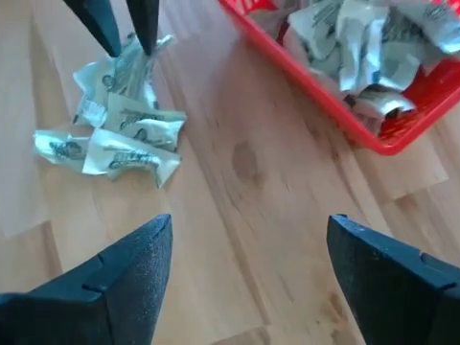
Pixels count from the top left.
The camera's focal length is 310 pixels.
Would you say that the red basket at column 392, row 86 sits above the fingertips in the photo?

Yes

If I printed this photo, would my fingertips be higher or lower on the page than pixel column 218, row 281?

Higher

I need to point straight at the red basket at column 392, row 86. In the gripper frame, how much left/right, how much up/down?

80 millimeters to the right; 41 millimeters up

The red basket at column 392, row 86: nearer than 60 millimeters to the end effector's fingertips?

No

